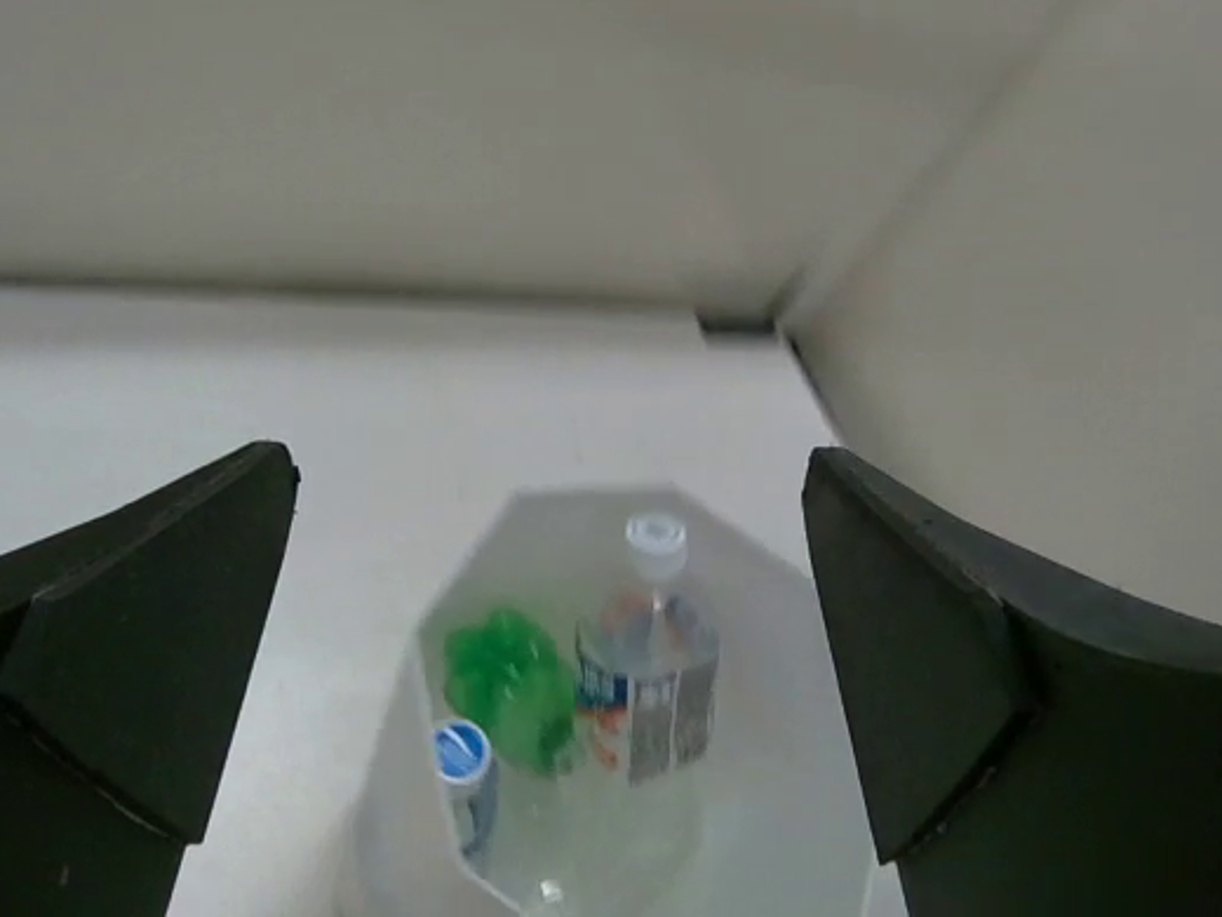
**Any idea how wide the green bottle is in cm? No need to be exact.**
about 7 cm

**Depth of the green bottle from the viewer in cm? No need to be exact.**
about 47 cm

